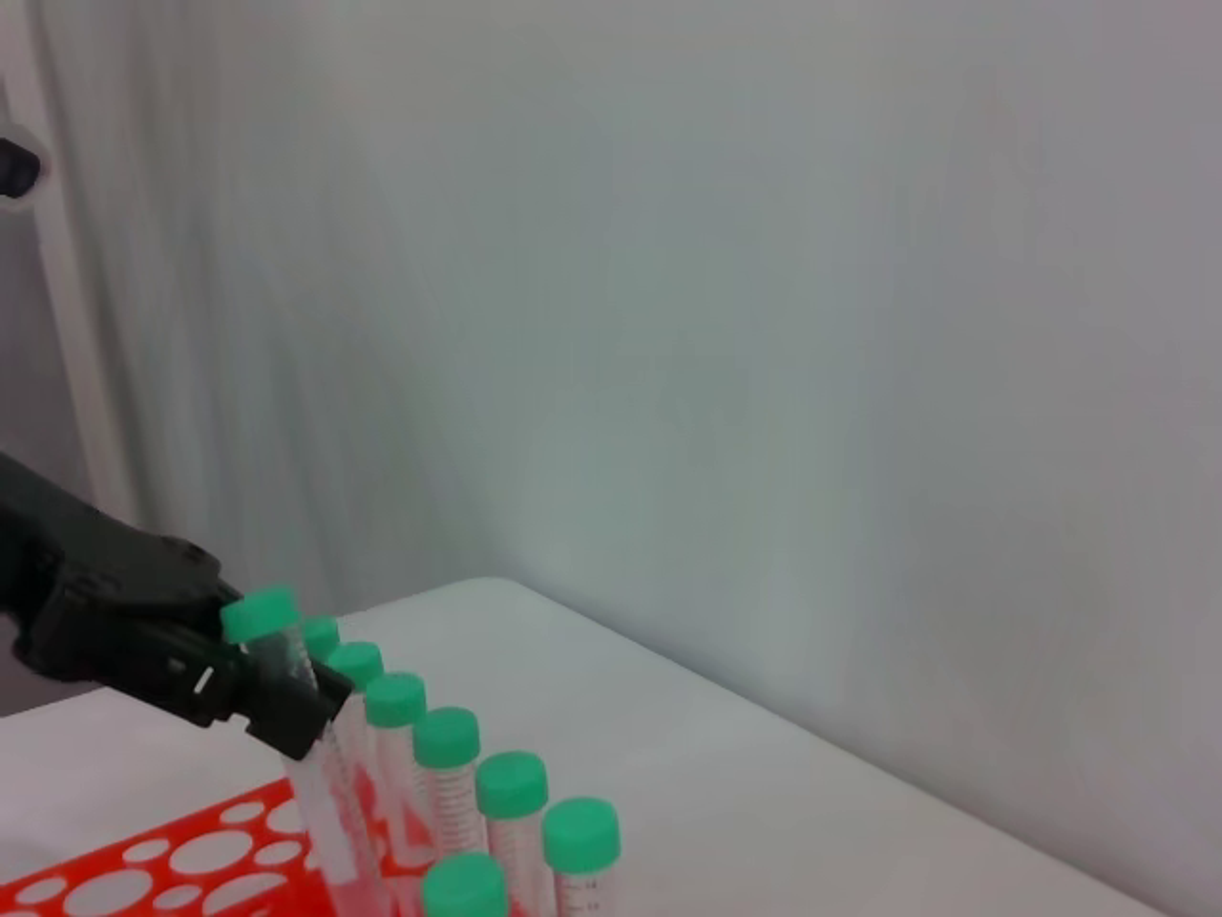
**For my lab report, what is the width of the green cap seen at x=579, y=826?**
0.7 inches

**What's the range from the camera to the green cap seen at x=579, y=826?**
11.5 inches

